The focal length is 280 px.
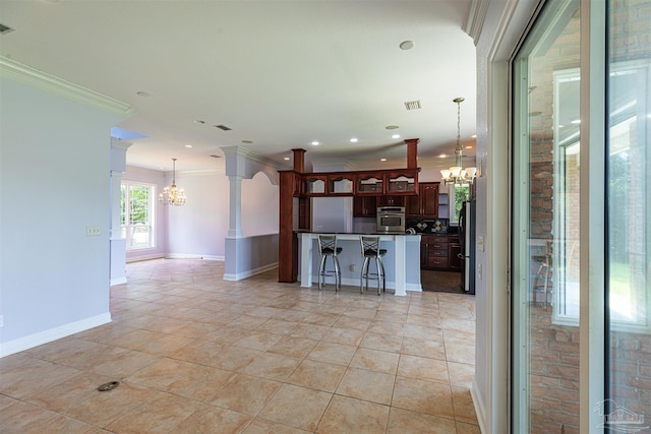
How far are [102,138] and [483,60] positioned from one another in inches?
163

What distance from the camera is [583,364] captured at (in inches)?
31.0

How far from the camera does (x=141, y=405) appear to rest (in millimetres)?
1948

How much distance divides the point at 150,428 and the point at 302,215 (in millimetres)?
4801

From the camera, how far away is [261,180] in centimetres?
841

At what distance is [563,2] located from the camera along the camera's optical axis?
106 cm

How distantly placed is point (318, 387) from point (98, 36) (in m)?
3.25

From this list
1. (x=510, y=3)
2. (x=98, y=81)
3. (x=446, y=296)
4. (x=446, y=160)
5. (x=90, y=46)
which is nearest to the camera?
(x=510, y=3)

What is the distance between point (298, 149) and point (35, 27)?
4.06 m

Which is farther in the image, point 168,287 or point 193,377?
point 168,287

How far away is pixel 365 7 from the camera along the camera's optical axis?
6.20ft

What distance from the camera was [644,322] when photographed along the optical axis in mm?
679

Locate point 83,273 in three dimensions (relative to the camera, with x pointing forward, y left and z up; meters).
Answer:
(3.28, 2.84, -0.67)

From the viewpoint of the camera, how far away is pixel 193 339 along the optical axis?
299cm

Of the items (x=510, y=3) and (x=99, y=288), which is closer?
(x=510, y=3)

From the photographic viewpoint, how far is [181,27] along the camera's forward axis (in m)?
2.10

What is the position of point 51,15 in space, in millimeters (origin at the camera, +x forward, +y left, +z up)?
(1993, 1956, 1437)

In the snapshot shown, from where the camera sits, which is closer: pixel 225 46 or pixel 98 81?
pixel 225 46

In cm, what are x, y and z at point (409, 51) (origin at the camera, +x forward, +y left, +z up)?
(239, -72, 142)

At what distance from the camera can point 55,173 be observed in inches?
118

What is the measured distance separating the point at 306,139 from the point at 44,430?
15.2 ft

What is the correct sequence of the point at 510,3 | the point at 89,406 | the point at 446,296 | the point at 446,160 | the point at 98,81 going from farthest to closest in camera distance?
the point at 446,160 > the point at 446,296 > the point at 98,81 > the point at 89,406 > the point at 510,3

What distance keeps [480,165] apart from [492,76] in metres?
0.54
